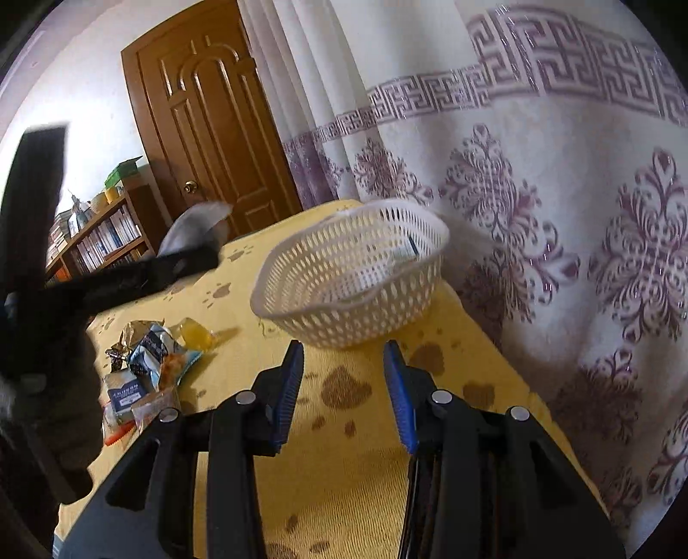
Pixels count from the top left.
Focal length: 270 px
Q1. Checking: how far is pixel x=182, y=353 from my camera right now?
A1. 26.7cm, roughly.

Q2. Please compute the straight-line distance between pixel x=149, y=179 and pixel x=413, y=169.
A2. Just about 153.6cm.

Q3. Which lies at a shorter distance from the camera: pixel x=277, y=171 or pixel x=413, y=169?
A3. I'd say pixel x=413, y=169.

Q4. What is the depth value of pixel x=373, y=264?
A4. 30.8cm or so.

